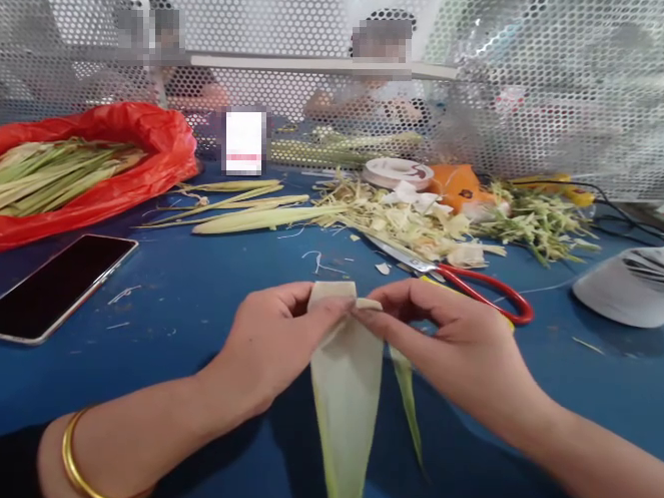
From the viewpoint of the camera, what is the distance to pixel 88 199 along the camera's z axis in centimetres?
32.2

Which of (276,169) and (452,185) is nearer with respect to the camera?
(452,185)

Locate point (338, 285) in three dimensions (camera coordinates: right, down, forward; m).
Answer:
(0.003, 0.036, 0.254)

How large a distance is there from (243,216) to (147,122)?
241 mm

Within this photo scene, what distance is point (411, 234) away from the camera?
1.465ft

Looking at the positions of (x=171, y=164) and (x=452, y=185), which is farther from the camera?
(x=452, y=185)

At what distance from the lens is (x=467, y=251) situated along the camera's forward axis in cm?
43.7

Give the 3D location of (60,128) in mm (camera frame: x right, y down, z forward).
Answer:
(-433, -253, 395)

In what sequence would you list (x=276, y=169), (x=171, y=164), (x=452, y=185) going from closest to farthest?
1. (x=171, y=164)
2. (x=452, y=185)
3. (x=276, y=169)

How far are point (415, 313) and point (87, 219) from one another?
0.343 metres

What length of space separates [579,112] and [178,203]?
0.667m

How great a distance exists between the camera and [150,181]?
336 millimetres

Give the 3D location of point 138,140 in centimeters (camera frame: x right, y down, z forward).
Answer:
(-31.2, -23.3, 42.8)

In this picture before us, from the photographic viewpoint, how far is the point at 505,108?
1.715 ft

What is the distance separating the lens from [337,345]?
0.814 ft

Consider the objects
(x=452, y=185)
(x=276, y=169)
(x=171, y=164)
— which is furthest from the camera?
(x=276, y=169)

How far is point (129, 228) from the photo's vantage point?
1.245 ft

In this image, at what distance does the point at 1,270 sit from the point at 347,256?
16.11 inches

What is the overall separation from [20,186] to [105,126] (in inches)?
8.23

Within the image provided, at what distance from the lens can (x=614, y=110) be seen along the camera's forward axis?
53.6cm

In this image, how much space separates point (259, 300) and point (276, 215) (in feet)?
0.780

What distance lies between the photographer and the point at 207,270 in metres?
0.351

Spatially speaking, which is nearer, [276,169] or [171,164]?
[171,164]
